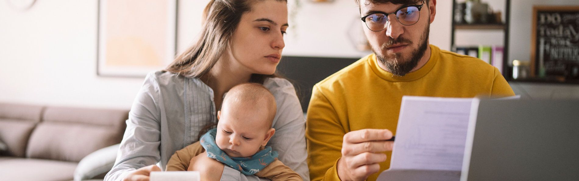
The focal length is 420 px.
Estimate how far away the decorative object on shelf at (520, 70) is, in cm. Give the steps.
Edge pixels: (518, 60), (518, 79)
Actual size ≈ 12.7 cm
Size in pixels = 79 - 60 = 19 px
Depth = focal length * actual size / size in pixels = 420 * 12.7 / 19 = 280.7 cm
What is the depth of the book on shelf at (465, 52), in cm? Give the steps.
Edge pixels: (455, 51), (478, 51)
Actual size ≈ 15.6 cm
Size in pixels = 478 - 455 = 23 px
Depth = focal length * actual size / size in pixels = 420 * 15.6 / 23 = 284.9 cm
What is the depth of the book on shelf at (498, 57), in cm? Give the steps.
Edge pixels: (501, 45), (500, 73)
Actual size ≈ 17.8 cm
Size in pixels = sqrt((501 - 500)^2 + (73 - 45)^2) = 28 px
Depth = focal length * actual size / size in pixels = 420 * 17.8 / 28 = 267.0 cm
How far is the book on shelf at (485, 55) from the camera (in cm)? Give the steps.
Edge pixels: (487, 45), (487, 63)
Actual size ≈ 11.6 cm
Size in pixels = 63 - 45 = 18 px
Depth = focal length * actual size / size in pixels = 420 * 11.6 / 18 = 270.7 cm
